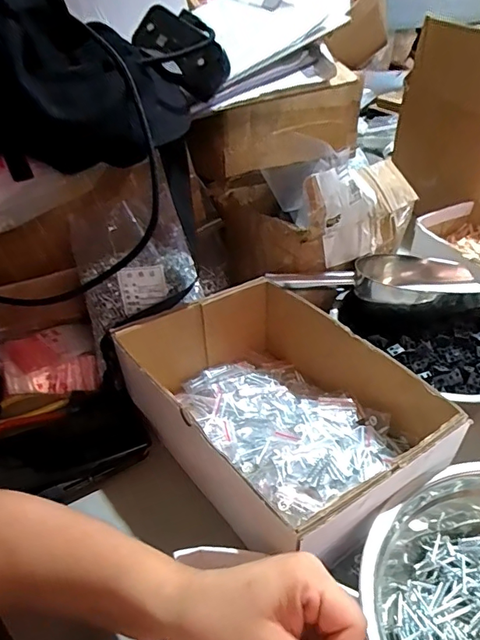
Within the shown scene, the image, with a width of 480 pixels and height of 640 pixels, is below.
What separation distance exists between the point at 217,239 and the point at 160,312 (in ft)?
0.56

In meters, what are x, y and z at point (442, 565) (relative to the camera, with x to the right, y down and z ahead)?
(0.169, 0.204, 0.338)

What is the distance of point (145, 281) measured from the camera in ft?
1.62

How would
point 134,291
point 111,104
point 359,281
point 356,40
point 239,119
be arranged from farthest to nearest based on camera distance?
point 356,40 → point 239,119 → point 359,281 → point 134,291 → point 111,104

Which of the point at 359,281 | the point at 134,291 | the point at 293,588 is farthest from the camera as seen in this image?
the point at 359,281

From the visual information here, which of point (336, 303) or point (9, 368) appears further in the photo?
point (336, 303)

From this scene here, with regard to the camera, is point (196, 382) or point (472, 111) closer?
point (196, 382)

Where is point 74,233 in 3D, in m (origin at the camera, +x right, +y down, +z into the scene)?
(-0.163, -0.078, 0.517)

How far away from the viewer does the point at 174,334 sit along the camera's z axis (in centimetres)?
49.8

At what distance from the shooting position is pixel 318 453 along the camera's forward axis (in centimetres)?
39.6

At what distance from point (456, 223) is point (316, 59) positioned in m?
0.40

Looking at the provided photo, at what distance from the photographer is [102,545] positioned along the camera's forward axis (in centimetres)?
27.2

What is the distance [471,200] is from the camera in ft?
2.75

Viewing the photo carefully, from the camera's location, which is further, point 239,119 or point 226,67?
point 239,119

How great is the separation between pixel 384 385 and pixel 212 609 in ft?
0.94

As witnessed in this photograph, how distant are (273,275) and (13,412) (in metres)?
0.33

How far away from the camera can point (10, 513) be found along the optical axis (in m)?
0.31

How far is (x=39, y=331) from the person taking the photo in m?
0.54

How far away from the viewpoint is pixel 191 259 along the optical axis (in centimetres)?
54.9

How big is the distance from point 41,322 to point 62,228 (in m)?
0.10

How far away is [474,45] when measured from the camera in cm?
75.7

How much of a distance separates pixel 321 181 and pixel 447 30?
18.75 inches

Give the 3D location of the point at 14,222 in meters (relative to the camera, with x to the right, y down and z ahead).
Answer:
(-0.189, -0.074, 0.444)
